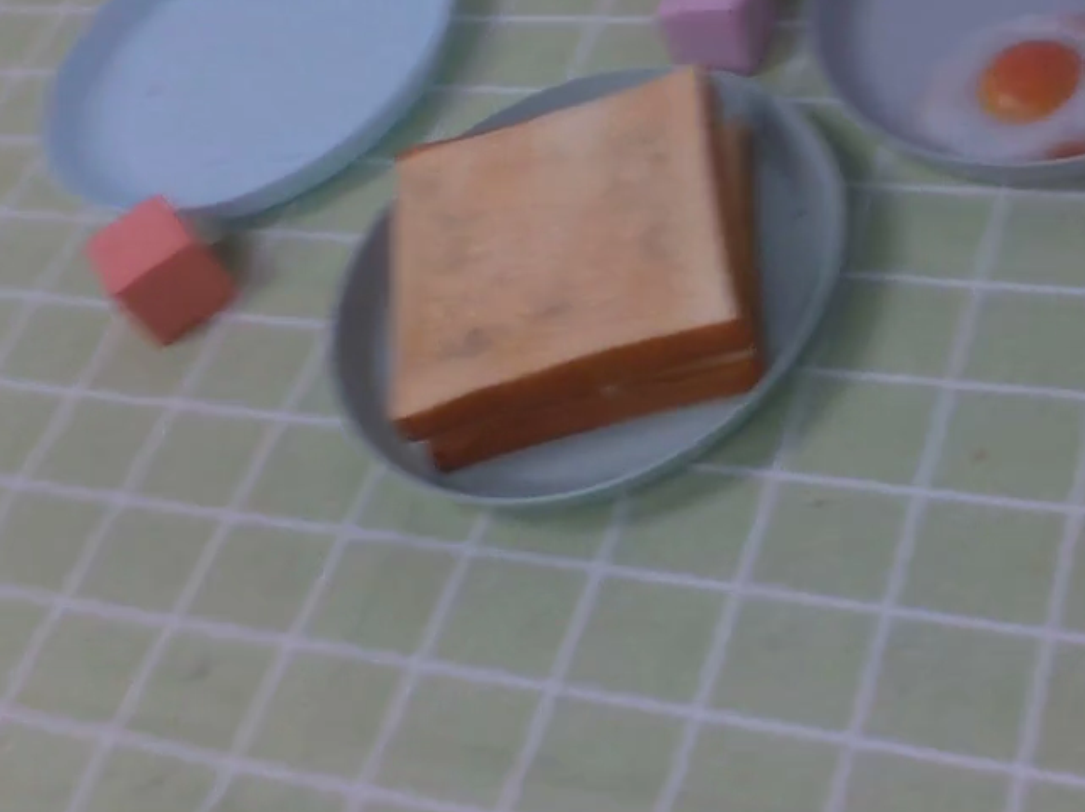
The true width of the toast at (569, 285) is 12 centimetres.
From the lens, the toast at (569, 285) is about 50 centimetres away.
